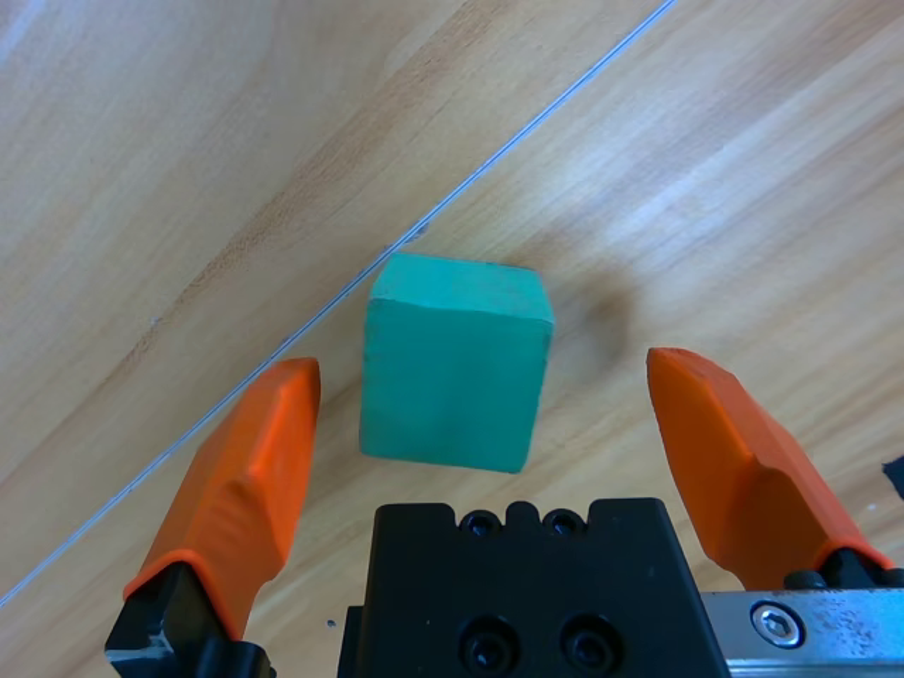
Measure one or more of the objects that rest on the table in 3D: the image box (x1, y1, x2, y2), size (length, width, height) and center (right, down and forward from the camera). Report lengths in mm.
1. green cube: [360, 253, 554, 473], [41, 39, 42], [1, 3, 144] mm

